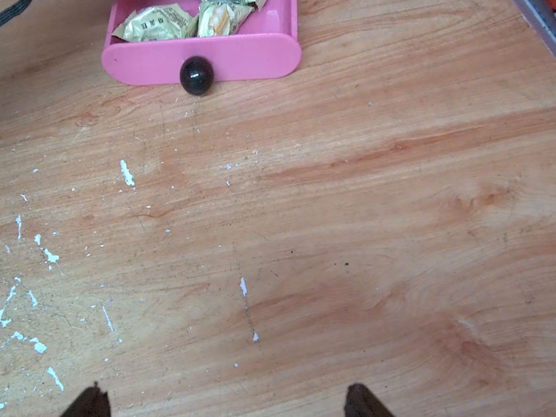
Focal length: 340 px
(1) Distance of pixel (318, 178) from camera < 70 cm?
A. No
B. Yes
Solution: B
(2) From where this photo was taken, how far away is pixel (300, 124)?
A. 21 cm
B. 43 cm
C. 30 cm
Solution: C
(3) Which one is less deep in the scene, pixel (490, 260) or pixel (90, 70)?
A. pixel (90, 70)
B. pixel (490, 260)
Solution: B
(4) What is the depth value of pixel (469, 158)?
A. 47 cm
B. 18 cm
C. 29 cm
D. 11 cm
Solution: C
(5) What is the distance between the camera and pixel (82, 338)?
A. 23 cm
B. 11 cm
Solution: A
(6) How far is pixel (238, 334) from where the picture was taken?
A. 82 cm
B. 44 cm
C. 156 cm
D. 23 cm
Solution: D
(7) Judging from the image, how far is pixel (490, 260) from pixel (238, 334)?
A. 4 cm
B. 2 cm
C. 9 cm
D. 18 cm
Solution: D
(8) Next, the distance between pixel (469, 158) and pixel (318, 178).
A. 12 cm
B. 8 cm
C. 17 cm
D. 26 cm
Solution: A
